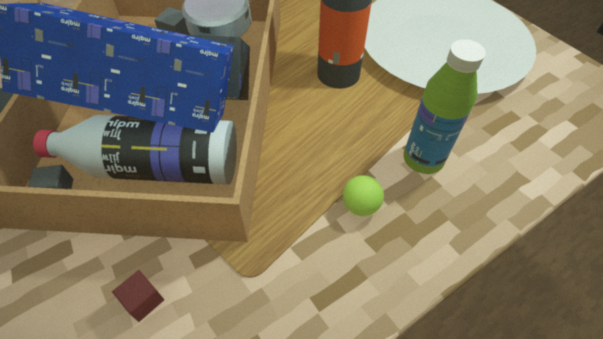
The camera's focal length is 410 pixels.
Q1. From where the camera stands, is the can at (217, 17) or the block at (138, 296) closer?
A1. Of the can at (217, 17) and the block at (138, 296), nearest the camera position is the block.

Q2. Estimate the distance from the camera to the plate at (432, 31). No need to be exact.
A2. The plate at (432, 31) lies at roughly 62 centimetres from the camera.

Q3. Tell me the distance from the viewpoint to the point at (169, 15). No need to be exact.
A3. The distance between the lens and the point at (169, 15) is 58 centimetres.

